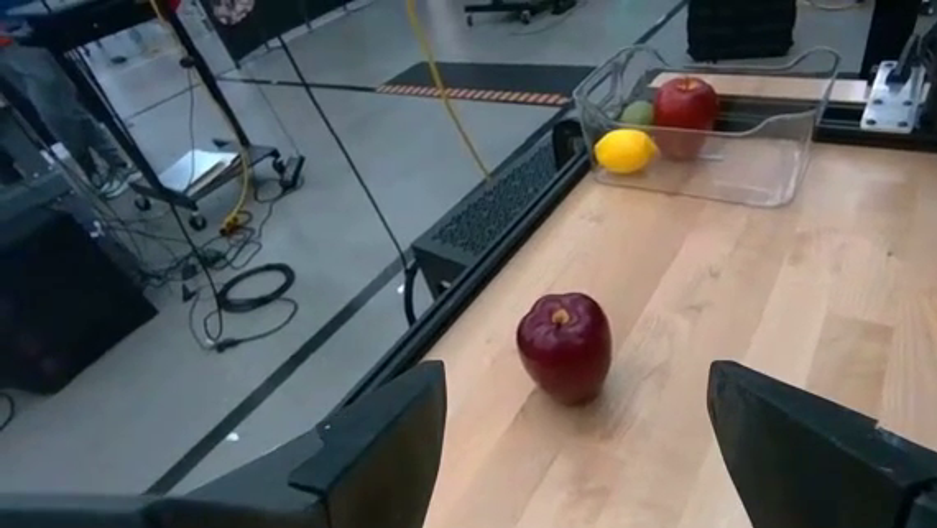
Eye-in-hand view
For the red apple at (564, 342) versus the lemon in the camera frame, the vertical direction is down.
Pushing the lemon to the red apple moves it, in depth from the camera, closer
